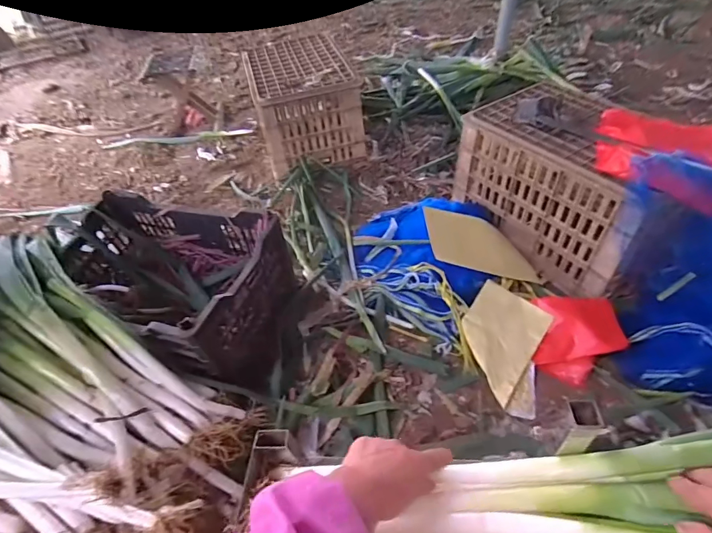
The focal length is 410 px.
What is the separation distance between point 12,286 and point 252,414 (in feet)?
1.588

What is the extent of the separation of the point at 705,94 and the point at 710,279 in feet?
3.950

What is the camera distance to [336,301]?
102.1 centimetres

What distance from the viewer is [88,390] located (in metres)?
0.701

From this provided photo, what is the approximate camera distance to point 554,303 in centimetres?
89.5

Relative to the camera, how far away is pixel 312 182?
4.344ft

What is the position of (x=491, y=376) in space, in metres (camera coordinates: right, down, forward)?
(0.277, 0.223, 0.829)

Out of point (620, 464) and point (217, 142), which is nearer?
point (620, 464)

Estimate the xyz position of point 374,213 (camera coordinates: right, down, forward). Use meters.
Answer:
(0.057, -0.165, 1.255)

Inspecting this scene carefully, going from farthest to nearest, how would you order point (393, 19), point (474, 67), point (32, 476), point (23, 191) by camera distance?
point (393, 19), point (474, 67), point (23, 191), point (32, 476)

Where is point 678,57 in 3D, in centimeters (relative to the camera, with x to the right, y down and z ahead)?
(144.6, -93.8, 182.7)

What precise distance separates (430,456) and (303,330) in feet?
1.821

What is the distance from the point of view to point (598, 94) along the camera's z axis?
1.626 m

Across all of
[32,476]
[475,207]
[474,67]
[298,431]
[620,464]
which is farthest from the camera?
[474,67]

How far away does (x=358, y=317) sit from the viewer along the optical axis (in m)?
0.963

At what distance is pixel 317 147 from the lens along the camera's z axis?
1348 mm

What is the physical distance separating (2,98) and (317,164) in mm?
1920

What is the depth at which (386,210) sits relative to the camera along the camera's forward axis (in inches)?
48.70

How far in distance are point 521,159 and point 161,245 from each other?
0.895 m

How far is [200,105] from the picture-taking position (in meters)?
1.699

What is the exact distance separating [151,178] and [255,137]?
0.413 meters

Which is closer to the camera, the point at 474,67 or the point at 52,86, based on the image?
the point at 474,67

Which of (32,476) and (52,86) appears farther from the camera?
(52,86)
